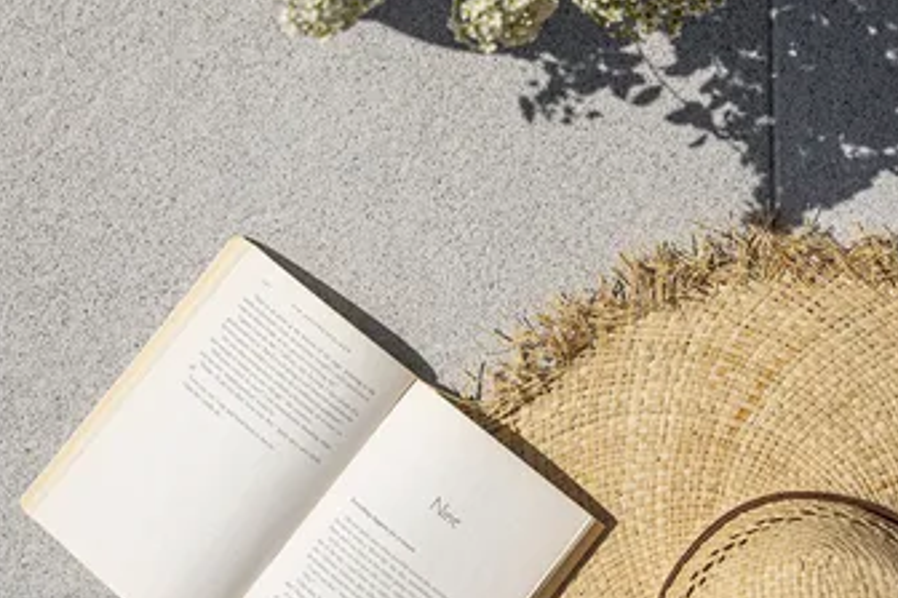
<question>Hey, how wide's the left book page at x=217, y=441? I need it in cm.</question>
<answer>12.5 centimeters.</answer>
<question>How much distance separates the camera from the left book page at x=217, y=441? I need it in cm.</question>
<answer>110.0 centimeters.</answer>
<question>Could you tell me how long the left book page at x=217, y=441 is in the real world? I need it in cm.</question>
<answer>19.5 centimeters.</answer>
